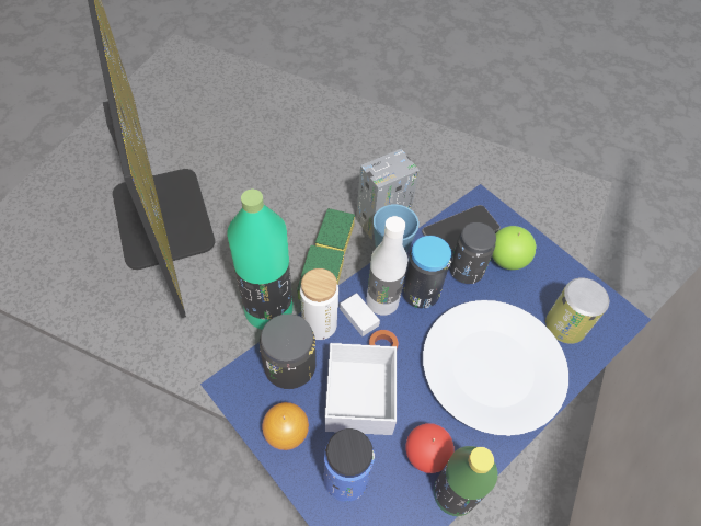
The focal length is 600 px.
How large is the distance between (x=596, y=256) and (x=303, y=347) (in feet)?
4.829

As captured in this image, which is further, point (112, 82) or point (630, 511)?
point (630, 511)

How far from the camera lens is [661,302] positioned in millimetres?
1960

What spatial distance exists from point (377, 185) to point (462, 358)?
0.336 metres

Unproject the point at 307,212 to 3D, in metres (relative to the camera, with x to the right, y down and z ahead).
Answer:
(-0.088, -0.103, 1.207)

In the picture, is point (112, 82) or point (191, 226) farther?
point (191, 226)

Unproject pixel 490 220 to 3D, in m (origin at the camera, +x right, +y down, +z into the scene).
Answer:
(0.281, -0.085, 1.200)

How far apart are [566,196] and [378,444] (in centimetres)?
66.9

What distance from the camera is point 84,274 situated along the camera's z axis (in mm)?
1105

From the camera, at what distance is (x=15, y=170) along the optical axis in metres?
2.167

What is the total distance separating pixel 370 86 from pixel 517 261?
1.603 m

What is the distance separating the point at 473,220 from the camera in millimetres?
1198

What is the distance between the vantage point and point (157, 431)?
1.662 m

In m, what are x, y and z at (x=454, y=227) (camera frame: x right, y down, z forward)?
(0.206, -0.071, 1.187)

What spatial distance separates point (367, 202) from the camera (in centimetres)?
111.1

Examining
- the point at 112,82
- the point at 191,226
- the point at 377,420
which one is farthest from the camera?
the point at 191,226

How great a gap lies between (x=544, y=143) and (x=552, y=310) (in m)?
1.477

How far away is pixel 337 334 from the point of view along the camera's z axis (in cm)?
105.4

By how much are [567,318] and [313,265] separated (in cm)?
45.0

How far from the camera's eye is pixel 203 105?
4.485ft

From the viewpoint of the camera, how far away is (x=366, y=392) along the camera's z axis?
3.258 ft

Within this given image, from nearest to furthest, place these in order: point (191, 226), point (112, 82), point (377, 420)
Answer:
1. point (112, 82)
2. point (377, 420)
3. point (191, 226)
